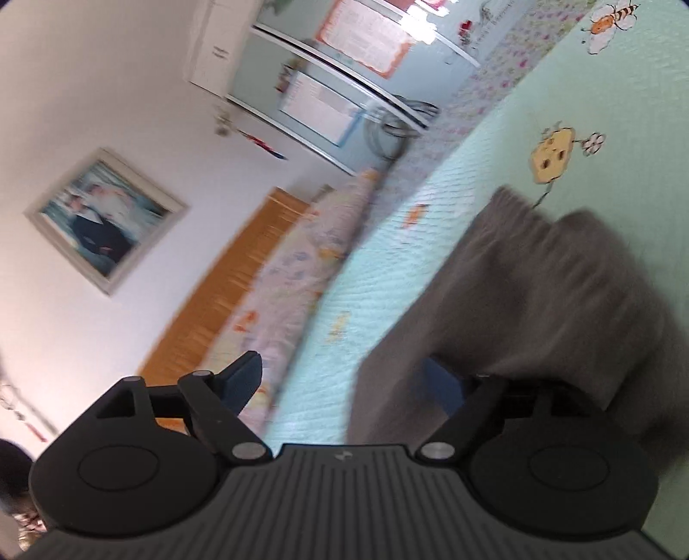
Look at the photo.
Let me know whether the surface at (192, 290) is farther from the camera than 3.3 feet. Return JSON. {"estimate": true}
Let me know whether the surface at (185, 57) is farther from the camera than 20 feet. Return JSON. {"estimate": false}
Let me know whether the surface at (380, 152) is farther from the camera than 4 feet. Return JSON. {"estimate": true}
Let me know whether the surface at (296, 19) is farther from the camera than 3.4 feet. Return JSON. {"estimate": true}
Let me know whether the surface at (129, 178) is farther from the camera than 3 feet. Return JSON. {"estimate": true}
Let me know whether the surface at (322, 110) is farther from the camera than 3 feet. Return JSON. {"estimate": true}
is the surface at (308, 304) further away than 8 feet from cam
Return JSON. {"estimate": false}
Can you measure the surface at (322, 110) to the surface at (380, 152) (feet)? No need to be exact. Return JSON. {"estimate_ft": 2}
